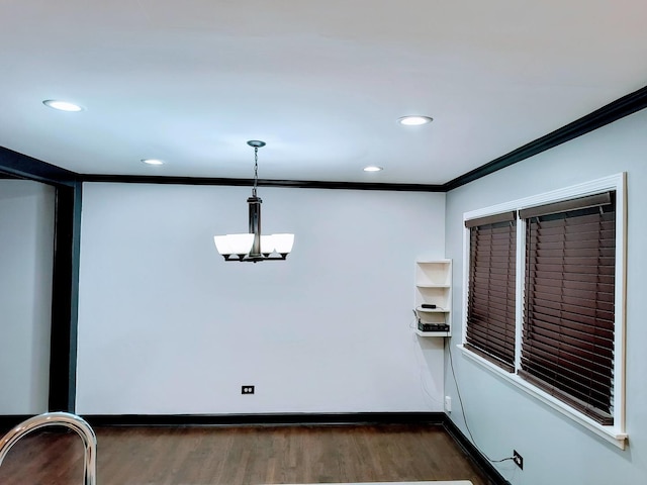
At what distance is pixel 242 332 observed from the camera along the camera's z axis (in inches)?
173

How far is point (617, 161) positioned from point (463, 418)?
2.76 metres

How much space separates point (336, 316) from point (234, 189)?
65.5 inches

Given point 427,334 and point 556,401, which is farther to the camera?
point 427,334

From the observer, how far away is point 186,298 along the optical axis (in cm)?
435

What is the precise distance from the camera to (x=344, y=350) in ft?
14.6

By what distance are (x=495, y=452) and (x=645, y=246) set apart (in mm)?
2105

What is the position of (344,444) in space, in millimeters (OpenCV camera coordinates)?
(188, 1830, 3943)

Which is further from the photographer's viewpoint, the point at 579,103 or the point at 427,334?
the point at 427,334

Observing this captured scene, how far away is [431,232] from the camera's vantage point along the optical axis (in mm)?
4547

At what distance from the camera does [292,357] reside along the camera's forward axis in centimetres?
441

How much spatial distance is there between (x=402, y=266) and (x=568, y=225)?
210 cm

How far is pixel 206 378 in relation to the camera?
14.3ft

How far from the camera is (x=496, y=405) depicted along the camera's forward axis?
3.30m

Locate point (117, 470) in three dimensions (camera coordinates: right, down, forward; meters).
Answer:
(-1.63, 1.81, 3.45)

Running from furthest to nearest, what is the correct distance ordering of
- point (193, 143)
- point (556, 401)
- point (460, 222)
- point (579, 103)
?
point (460, 222)
point (193, 143)
point (556, 401)
point (579, 103)

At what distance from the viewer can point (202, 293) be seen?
4.36 m

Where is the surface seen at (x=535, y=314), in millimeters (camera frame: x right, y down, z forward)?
(1394, 476, 2859)

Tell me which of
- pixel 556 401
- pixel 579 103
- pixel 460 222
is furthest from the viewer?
pixel 460 222

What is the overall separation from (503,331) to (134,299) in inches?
134

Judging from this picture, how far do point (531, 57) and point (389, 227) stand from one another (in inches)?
118

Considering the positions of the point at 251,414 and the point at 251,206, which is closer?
the point at 251,206

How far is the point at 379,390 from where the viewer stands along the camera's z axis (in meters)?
4.47
